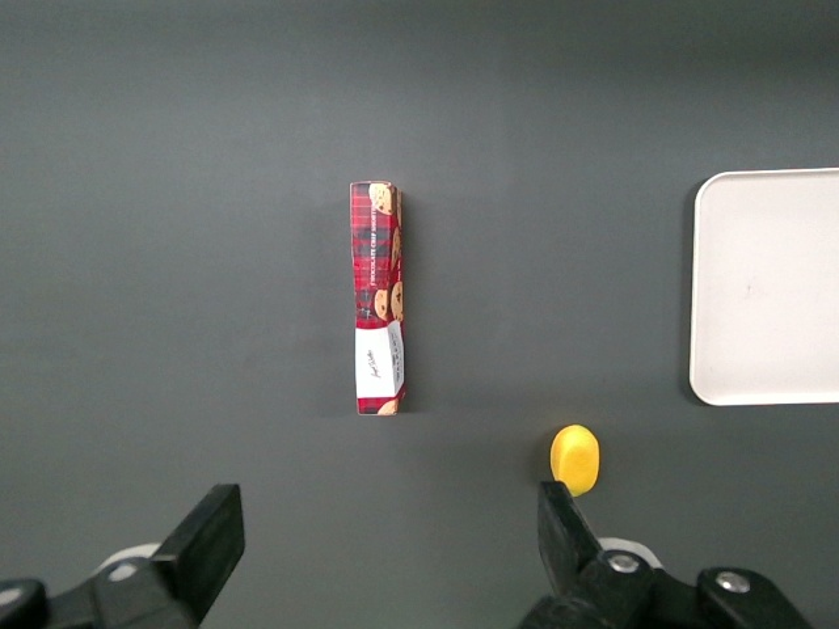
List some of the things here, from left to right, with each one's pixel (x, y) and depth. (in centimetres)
1. red cookie box: [375, 206]; 50.1 cm
2. yellow oval object: [574, 451]; 56.5 cm
3. white rectangular tray: [766, 291]; 58.0 cm

